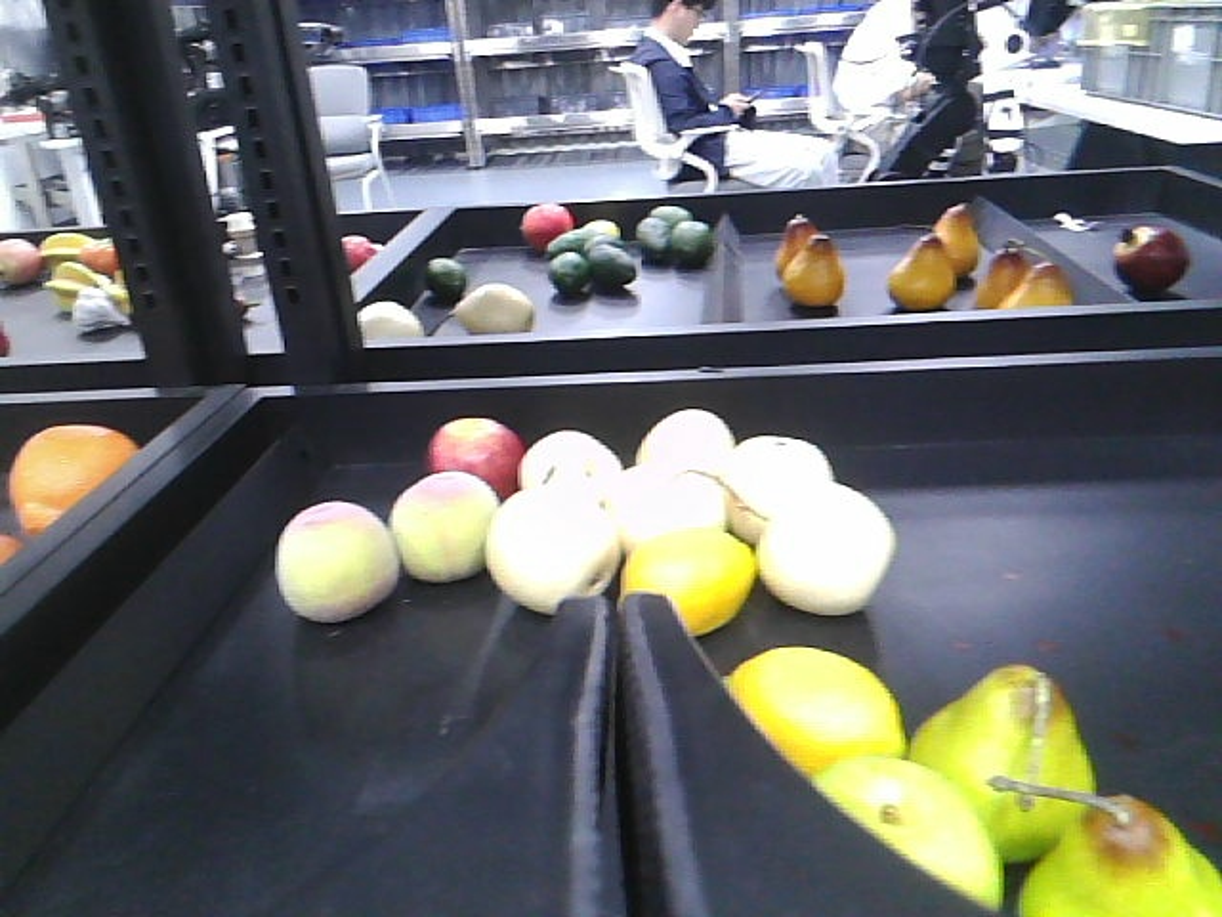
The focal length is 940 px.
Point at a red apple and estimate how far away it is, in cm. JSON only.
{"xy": [1152, 256], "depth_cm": 108.7}
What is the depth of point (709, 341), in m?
0.897
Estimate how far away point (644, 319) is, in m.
1.177
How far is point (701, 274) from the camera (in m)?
1.359
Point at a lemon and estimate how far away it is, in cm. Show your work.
Pixel: (701, 568)
Endpoints: (640, 543), (744, 603)
Size in the image = √((744 − 640)² + (603 − 543)²) = 120 px
Physical size ≈ 7.3 cm
Depth = focal length × physical size ÷ size in the image = 940 × 7.3 ÷ 120 = 57.2 cm
